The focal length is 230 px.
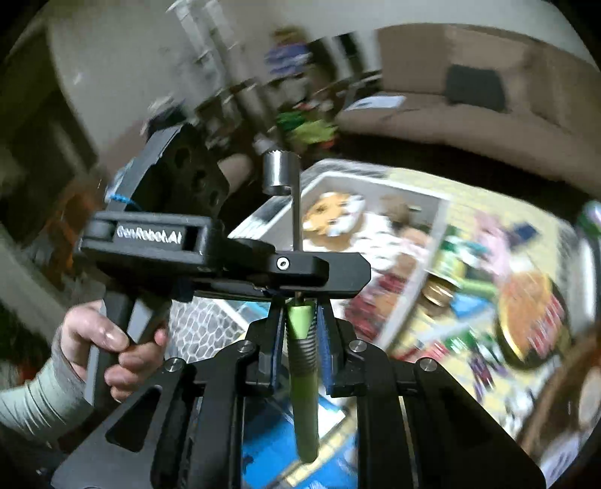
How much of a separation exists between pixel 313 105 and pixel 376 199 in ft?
4.09

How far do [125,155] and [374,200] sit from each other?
1.63 m

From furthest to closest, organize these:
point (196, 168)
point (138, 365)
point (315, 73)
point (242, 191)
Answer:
1. point (315, 73)
2. point (242, 191)
3. point (196, 168)
4. point (138, 365)

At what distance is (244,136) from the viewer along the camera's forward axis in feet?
3.75

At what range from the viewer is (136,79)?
101.1 centimetres

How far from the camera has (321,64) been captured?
1539mm

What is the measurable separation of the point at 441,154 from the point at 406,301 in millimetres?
947

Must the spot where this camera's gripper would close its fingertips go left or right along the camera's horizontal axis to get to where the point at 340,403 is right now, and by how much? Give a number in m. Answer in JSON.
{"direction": "right", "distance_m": 0.047}

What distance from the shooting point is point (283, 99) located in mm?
1772

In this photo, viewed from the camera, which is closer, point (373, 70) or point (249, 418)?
point (249, 418)

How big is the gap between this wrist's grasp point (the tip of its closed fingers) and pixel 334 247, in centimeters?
37.6

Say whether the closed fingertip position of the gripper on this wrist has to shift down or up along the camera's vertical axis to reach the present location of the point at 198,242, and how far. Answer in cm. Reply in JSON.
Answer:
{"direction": "up", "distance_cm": 3.7}

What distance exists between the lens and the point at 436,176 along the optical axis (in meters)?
0.56

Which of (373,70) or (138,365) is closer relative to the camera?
(138,365)

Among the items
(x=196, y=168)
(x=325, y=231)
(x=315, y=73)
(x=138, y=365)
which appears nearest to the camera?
(x=138, y=365)

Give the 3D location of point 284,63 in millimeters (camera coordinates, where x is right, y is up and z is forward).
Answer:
(-124, 1525, 1549)

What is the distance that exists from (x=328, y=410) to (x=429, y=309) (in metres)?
0.22

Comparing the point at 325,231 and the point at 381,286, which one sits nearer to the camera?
the point at 381,286

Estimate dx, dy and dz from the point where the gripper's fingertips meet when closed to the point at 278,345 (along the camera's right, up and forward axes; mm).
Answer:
(-9, -4, -44)

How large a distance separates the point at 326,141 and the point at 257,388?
1633 mm

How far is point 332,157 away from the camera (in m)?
1.54

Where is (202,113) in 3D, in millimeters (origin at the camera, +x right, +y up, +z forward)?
(-684, 916, 1362)

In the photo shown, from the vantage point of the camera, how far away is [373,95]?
4.037 ft

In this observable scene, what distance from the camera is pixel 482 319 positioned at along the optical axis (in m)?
0.28

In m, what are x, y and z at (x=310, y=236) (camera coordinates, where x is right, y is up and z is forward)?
(0.025, 0.013, 0.517)

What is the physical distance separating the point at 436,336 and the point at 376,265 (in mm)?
183

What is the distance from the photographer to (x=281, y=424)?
0.25 metres
